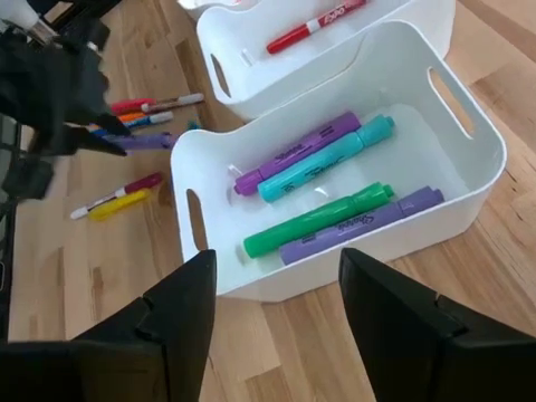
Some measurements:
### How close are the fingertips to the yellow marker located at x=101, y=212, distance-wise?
0.355 meters

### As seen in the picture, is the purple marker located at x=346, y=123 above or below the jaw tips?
above

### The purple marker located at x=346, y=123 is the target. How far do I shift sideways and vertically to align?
0.069 meters right / 0.011 meters up

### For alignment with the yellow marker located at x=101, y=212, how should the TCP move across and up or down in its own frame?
0.180 meters left / 0.103 meters down

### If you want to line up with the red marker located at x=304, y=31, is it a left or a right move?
right

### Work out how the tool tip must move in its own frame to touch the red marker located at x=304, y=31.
0.046 meters right / 0.087 meters up / 0.312 meters forward

